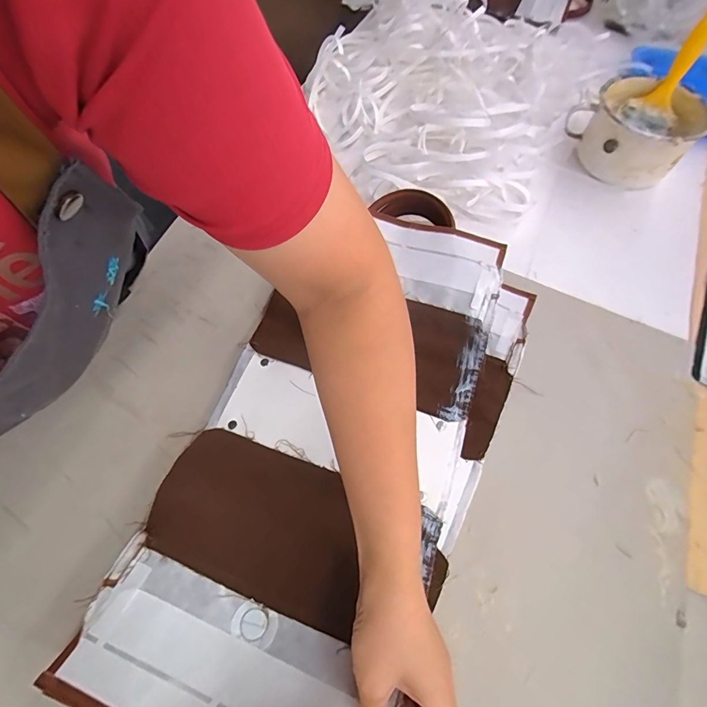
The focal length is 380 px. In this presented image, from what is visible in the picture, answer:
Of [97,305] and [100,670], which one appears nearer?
[97,305]

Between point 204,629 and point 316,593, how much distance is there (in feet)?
0.28

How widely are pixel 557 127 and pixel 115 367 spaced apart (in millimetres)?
715

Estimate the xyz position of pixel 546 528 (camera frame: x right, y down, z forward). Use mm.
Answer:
(186, 168, 366)

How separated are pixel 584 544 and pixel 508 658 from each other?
4.83 inches

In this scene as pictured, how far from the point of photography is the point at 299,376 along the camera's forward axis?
1.366ft

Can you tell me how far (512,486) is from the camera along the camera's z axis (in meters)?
0.39

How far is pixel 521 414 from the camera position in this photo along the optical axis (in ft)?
1.37

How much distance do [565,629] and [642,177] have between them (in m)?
0.58

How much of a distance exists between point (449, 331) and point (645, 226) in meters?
0.34

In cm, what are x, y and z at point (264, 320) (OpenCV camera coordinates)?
(-10.2, -3.8, 44.7)

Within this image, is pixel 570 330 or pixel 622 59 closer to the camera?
pixel 570 330

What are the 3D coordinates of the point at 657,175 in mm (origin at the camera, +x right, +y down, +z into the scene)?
(426, -250, 523)

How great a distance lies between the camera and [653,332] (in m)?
0.45

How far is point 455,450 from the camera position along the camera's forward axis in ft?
1.26

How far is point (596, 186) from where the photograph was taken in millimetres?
566

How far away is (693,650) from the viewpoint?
311mm

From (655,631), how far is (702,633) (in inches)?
1.49

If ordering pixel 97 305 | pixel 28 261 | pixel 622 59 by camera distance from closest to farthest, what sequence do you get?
pixel 28 261 < pixel 97 305 < pixel 622 59

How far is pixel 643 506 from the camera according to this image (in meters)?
0.37

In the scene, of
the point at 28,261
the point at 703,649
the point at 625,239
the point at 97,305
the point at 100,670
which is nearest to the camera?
the point at 28,261

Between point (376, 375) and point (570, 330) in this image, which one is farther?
point (570, 330)

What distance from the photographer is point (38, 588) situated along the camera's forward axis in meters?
0.35
